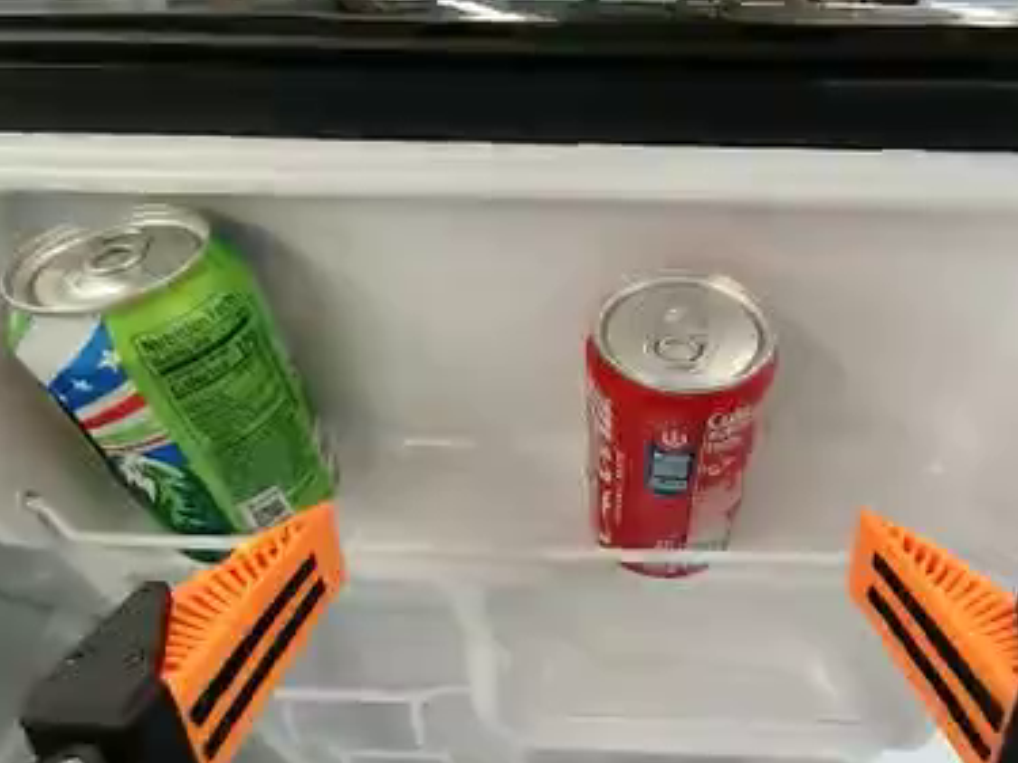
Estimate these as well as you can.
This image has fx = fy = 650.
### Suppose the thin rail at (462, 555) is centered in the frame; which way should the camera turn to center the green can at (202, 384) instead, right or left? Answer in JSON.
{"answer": "left"}

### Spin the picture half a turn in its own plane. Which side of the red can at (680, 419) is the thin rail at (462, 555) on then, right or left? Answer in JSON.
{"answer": "right"}

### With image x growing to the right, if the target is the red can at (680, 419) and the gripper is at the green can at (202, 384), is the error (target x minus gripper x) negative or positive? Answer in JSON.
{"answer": "positive"}

